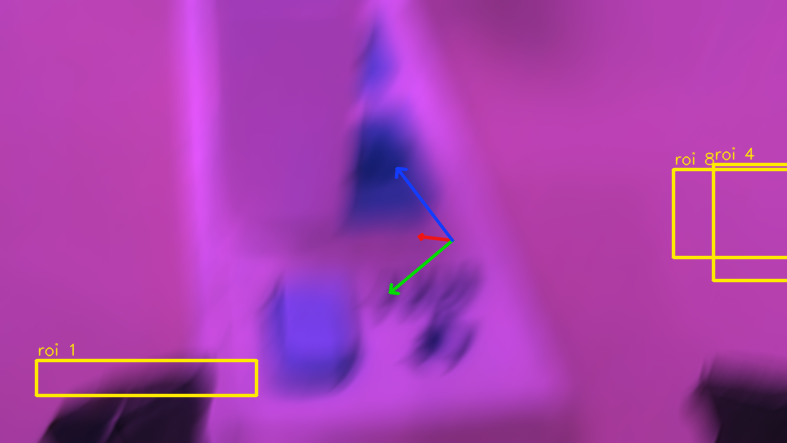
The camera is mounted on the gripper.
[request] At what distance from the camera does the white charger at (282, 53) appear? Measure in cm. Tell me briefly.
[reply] I'd estimate 11.9cm.
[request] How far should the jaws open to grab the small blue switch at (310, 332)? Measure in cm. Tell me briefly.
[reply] My estimate is 1.3cm.
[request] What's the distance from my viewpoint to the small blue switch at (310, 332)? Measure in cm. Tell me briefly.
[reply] 12.8cm from the camera.
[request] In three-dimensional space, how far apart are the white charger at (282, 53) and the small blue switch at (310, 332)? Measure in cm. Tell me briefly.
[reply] 4.3cm
